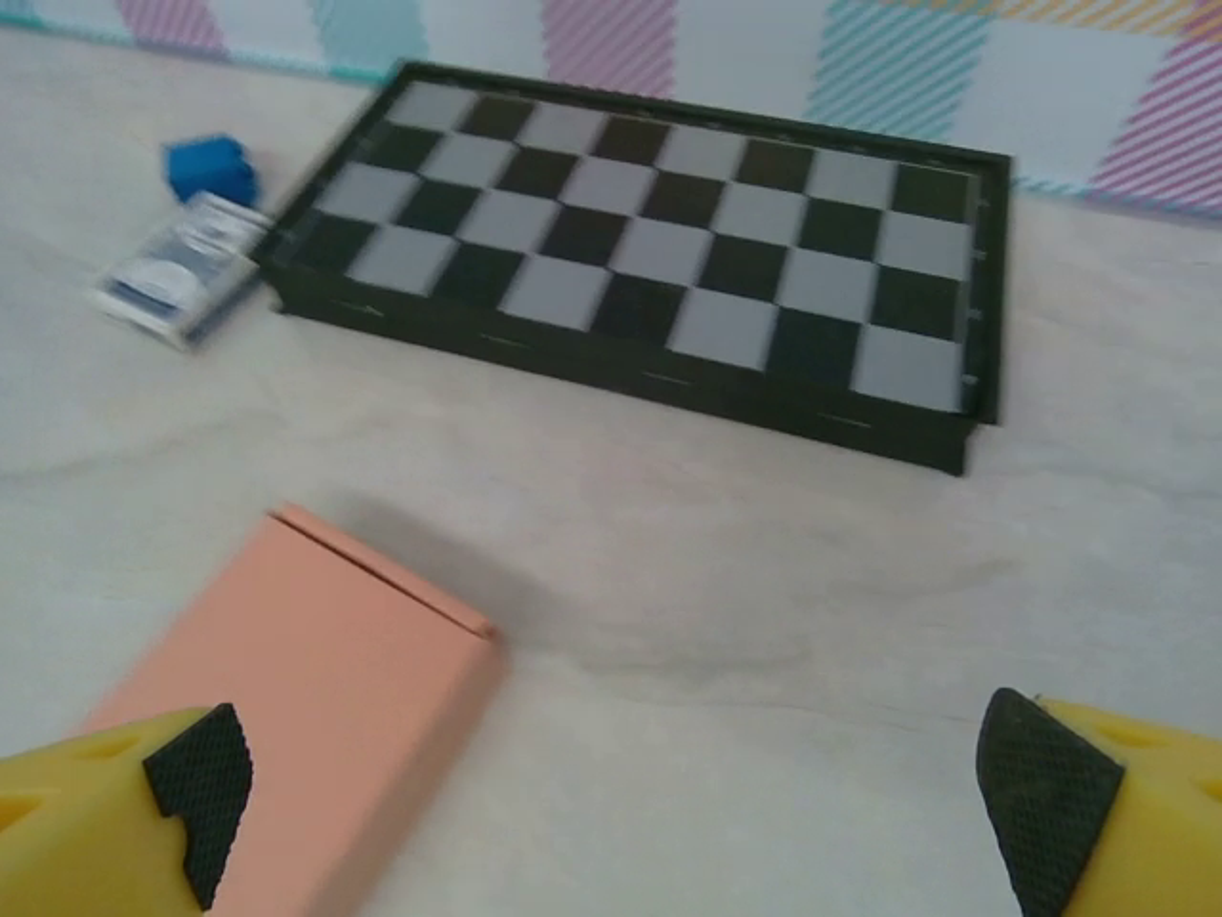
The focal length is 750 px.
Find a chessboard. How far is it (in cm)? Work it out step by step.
Location: (650, 249)
Opposite edges: (324, 157), (1000, 320)
Size in pixels = √((1000 - 324)² + (320 - 157)²) = 695 px
Actual size ≈ 35.1 cm
Depth = focal length · actual size / size in pixels = 750 · 35.1 / 695 = 37.9 cm
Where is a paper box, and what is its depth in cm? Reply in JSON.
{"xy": [287, 707], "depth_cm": 24.7}
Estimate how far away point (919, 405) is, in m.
0.307
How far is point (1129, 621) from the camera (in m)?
0.297
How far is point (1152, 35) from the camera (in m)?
0.382
